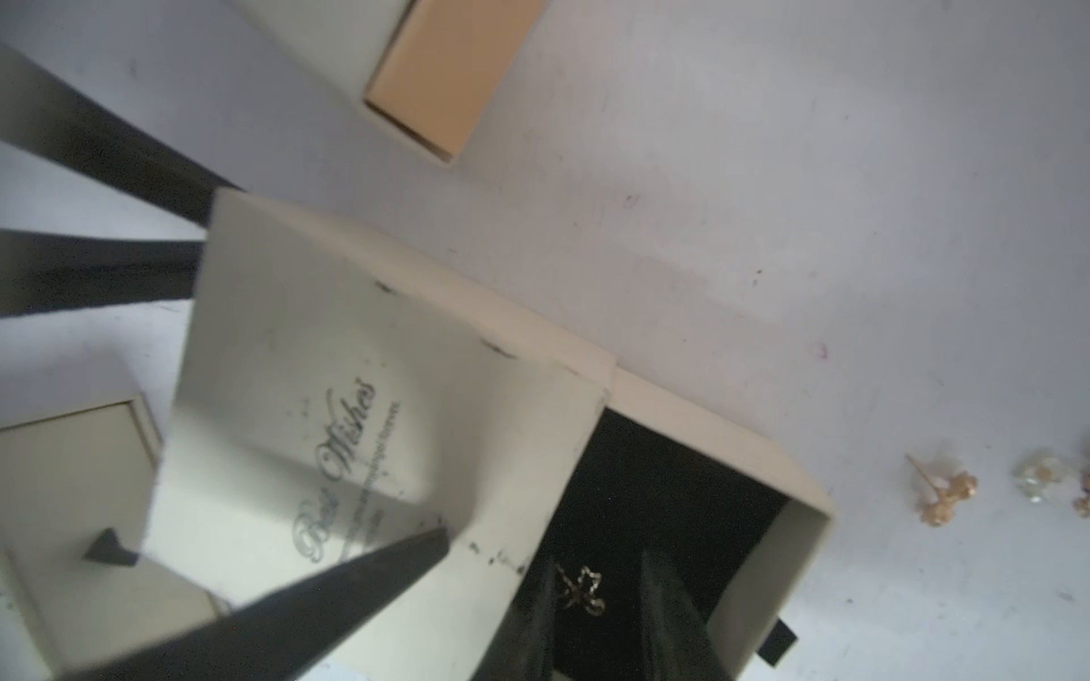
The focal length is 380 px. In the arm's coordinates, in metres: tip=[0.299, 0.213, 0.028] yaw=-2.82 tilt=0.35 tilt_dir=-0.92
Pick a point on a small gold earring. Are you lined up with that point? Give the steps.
Small gold earring: at (582, 591)
Going straight down, the gripper lands at: (582, 536)
Error right in the picture ≈ 0.000 m
Error up in the picture ≈ -0.016 m
Picture right, in the arm's axes = (cos(yaw), sin(yaw)) = (cos(-2.82), sin(-2.82)) = (-0.949, -0.316)
Picture up, in the arm's axes = (-sin(yaw), cos(yaw)) = (0.316, -0.949)
Move = error right × picture right + error up × picture up = 0.000 × (-0.949, -0.316) + (-0.016) × (0.316, -0.949) = (-0.005, 0.015) m
New position = tip + move = (0.299, 0.213) + (-0.005, 0.015) = (0.294, 0.228) m
Length of the move = √((-0.005)² + 0.015²) = 0.016 m
Lined up (within 0.02 m)? 0.016 < 0.02, so yes
